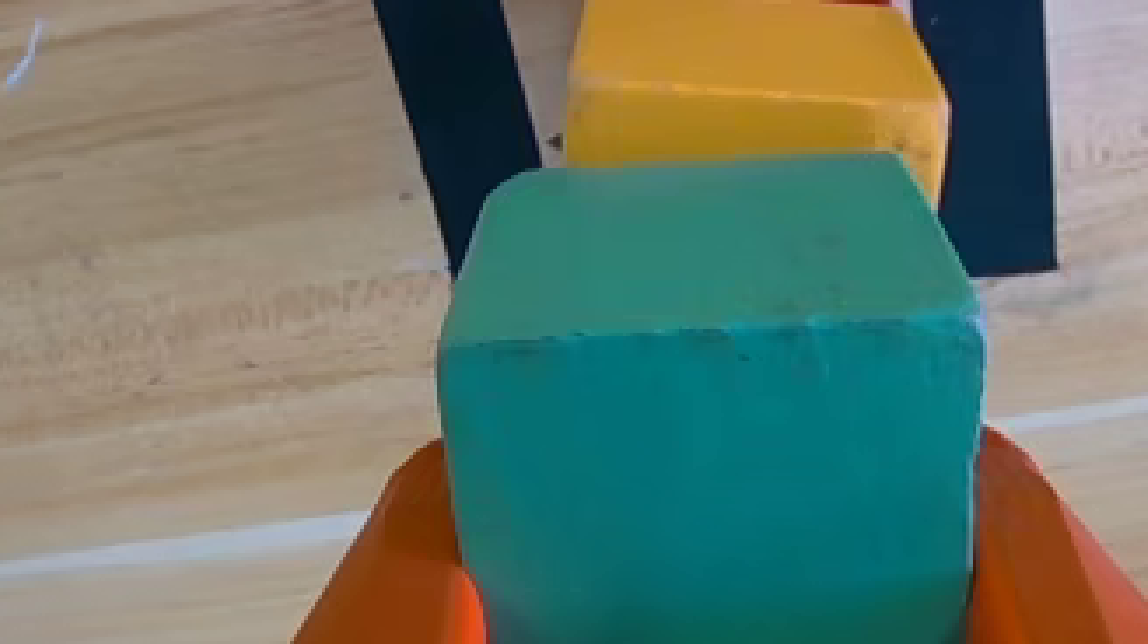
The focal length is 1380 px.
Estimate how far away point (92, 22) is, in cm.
22.0
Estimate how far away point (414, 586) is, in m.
0.11
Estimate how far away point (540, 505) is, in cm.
10.7
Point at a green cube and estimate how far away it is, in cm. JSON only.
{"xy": [708, 442], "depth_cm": 10.3}
